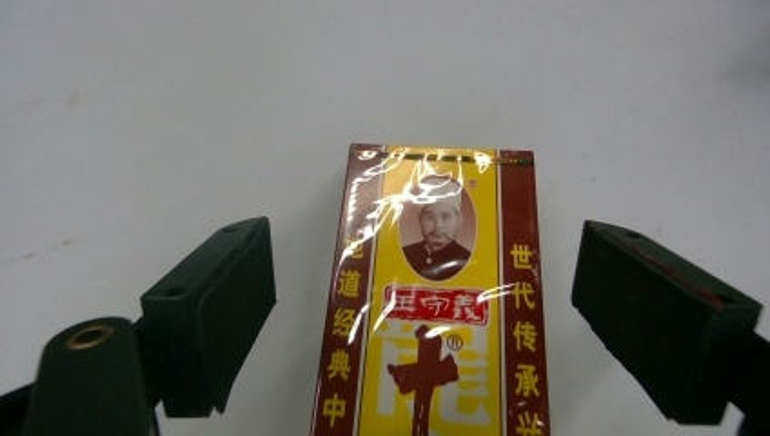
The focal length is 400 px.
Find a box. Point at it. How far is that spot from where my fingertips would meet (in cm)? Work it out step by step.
Where the fingertips would meet: pixel (418, 244), depth ≈ 11.4 cm
Box: pixel (431, 367), depth ≈ 10.1 cm
Ahead = object depth - fingertip depth = 10.1 - 11.4 = -1.3 cm
Right of the fingertips ≈ 0.2 cm
Down from the fingertips ≈ 3.1 cm
Straight-line distance = √(ahead² + right² + down²) = √((-1.3)² + 0.2² + 3.1²) = 3.4 cm
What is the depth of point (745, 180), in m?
0.14
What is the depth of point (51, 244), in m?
0.15
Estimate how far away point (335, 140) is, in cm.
15.8
